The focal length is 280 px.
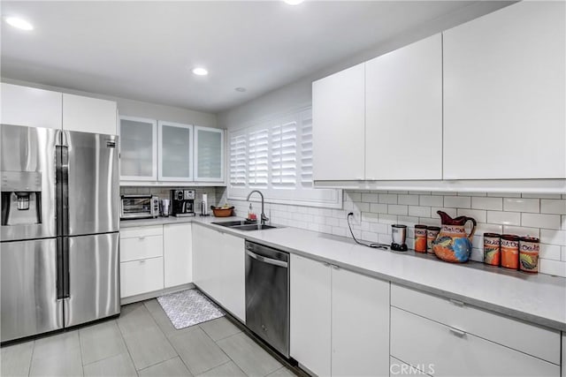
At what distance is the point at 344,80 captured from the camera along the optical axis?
2.04 meters

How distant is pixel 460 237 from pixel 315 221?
4.45 feet

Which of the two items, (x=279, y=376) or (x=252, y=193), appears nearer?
(x=279, y=376)

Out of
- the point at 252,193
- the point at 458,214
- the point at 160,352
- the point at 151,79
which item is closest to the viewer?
the point at 458,214

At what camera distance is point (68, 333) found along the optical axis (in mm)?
2557

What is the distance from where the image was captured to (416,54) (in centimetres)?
164

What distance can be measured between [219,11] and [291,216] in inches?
78.9

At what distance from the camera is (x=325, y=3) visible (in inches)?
67.1

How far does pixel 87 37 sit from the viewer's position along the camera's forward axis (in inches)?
82.0

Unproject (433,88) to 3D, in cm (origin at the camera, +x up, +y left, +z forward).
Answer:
(56, -85, 157)

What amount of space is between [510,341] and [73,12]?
290 centimetres

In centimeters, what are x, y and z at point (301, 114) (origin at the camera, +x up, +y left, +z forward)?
(76, -19, 287)

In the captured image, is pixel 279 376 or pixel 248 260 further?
pixel 248 260

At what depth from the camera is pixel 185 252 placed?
3.51m

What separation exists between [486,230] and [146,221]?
10.9ft

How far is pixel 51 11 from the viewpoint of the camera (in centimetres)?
178

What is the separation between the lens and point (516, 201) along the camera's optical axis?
5.16ft

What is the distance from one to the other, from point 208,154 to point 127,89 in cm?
127

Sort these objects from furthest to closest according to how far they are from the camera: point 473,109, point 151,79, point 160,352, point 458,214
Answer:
point 151,79
point 160,352
point 458,214
point 473,109

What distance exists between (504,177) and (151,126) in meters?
3.63

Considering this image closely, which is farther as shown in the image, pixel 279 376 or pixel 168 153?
pixel 168 153

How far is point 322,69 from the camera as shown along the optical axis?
266 centimetres

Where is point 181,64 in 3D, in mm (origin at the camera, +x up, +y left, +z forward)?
(1148, 932, 2564)
